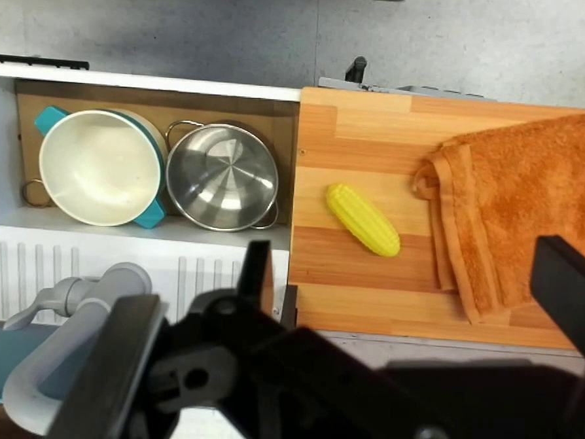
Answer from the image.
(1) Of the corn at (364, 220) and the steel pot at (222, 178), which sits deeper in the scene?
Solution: I'd go with the steel pot.
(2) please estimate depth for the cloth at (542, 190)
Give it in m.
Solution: I'd estimate 0.458 m.
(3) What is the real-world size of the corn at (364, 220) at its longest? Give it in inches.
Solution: 3.7 in, roughly.
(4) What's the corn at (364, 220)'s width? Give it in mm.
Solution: Best guess: 35 mm.
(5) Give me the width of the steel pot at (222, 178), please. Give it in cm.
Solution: Looks like 11.9 cm.
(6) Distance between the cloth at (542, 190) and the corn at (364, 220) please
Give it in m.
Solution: I'd say 0.173 m.
